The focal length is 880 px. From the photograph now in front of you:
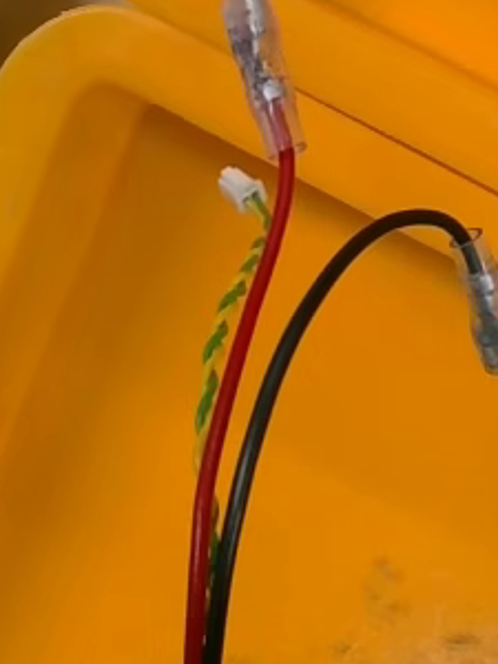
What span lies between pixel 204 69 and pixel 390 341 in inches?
4.29

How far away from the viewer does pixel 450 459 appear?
10.38 inches

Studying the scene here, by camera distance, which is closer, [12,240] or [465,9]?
[12,240]

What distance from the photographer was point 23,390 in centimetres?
27.0

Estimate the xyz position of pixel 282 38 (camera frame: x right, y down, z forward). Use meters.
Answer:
(0.006, -0.056, 0.172)

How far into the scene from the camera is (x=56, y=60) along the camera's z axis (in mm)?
177

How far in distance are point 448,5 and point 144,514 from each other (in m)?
0.172

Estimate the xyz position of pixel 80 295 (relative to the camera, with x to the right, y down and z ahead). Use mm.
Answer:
(-50, -11, 261)

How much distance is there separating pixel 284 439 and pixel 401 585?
0.062 m

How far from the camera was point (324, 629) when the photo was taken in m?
0.285

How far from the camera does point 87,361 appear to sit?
0.875ft

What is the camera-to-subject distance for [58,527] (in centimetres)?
28.5

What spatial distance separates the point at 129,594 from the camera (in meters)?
0.289

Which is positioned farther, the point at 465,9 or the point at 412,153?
the point at 465,9

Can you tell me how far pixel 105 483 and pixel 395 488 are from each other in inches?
3.60

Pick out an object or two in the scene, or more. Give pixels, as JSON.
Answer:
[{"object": "cable", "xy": [209, 481]}]

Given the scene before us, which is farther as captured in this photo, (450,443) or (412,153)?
(450,443)

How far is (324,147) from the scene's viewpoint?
0.581 feet
